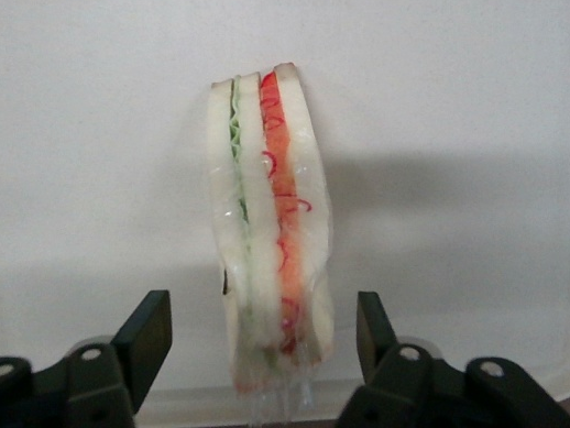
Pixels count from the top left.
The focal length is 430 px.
Operator: I want to know the distance between the gripper fingertips and the wrapped triangular sandwich at column 270, row 231. (in cm) Round it. Reply in plain English.
Robot: 3 cm away.
